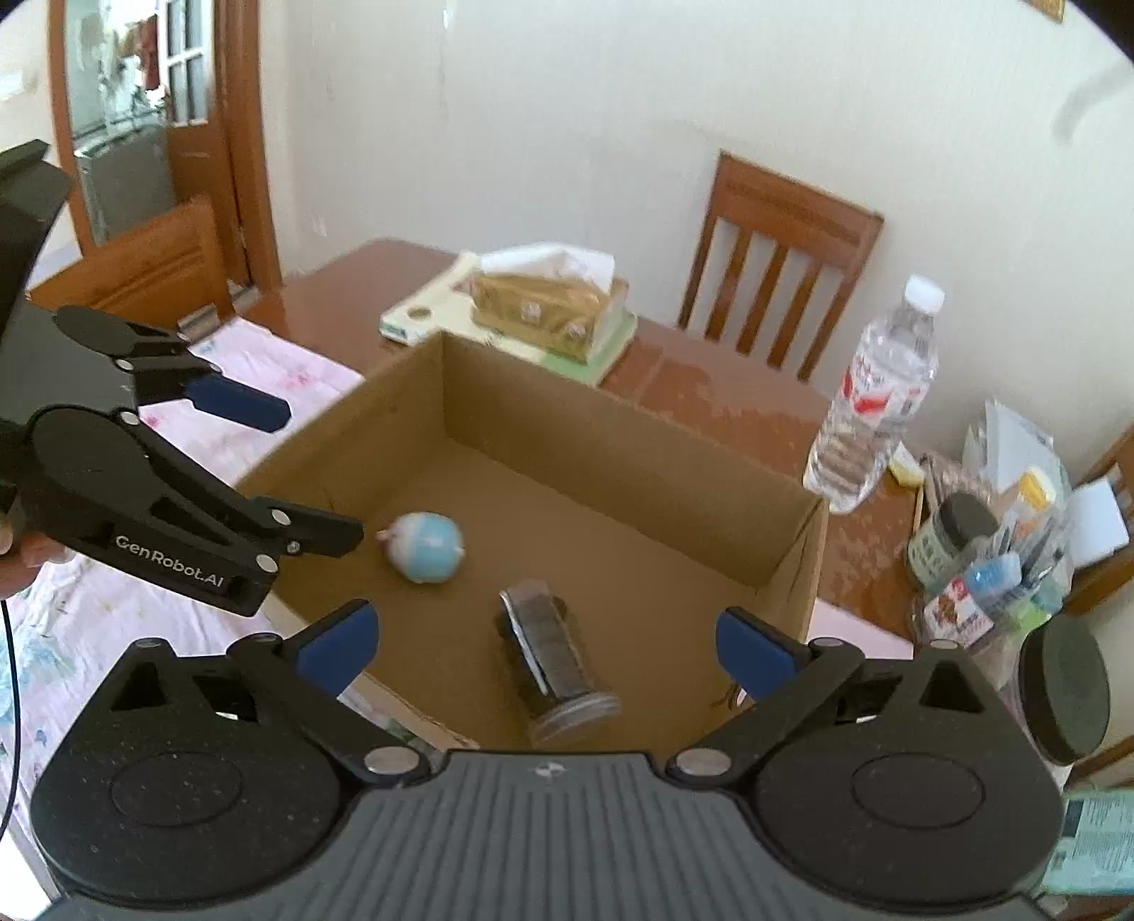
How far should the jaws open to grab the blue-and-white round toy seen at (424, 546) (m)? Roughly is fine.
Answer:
Around 0.05 m across.
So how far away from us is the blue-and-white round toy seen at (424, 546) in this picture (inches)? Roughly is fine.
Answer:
It's roughly 12 in from the lens.
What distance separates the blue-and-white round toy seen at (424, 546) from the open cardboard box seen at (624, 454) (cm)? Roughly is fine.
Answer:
They're about 14 cm apart.
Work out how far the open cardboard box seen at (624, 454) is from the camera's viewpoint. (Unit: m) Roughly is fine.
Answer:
0.35 m or so.
